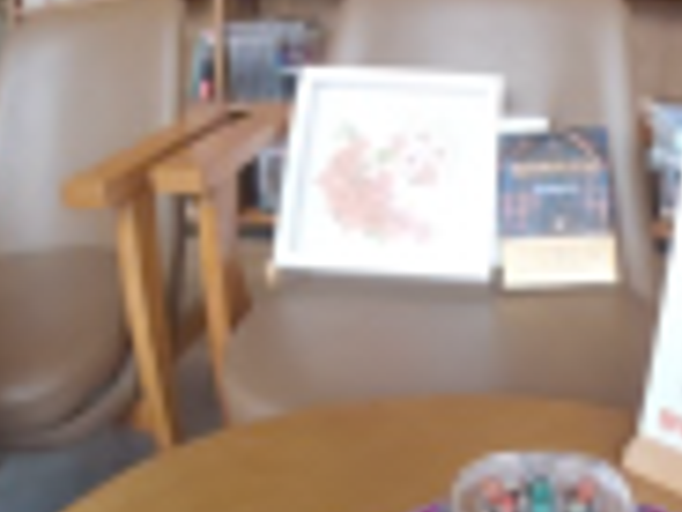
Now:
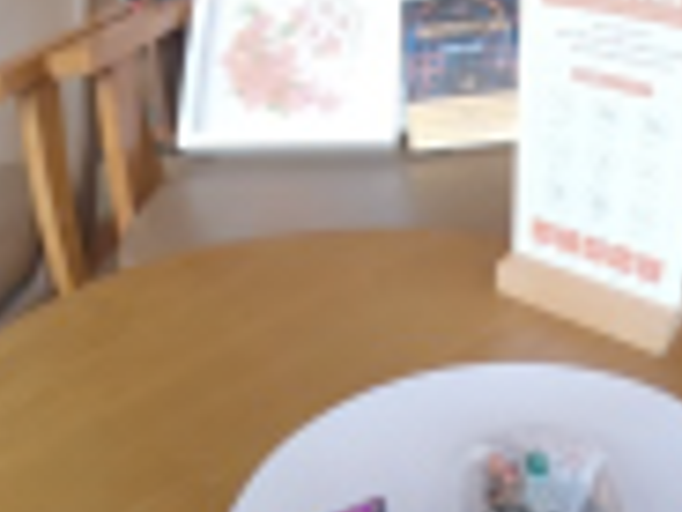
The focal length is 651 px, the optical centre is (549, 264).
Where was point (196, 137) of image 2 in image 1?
[292, 256]
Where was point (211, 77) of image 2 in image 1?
[307, 197]
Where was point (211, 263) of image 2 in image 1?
[351, 420]
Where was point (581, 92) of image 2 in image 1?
out of view
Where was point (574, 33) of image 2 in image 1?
out of view
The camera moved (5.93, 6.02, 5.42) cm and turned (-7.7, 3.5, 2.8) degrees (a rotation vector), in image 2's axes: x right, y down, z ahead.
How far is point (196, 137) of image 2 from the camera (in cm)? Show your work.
In image 1: (292, 256)
Lens distortion: too large to triangulate
Estimated depth ~ 73.4 cm
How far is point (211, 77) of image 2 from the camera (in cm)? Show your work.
In image 1: (307, 197)
Lens distortion: too large to triangulate
Estimated depth ~ 75.0 cm
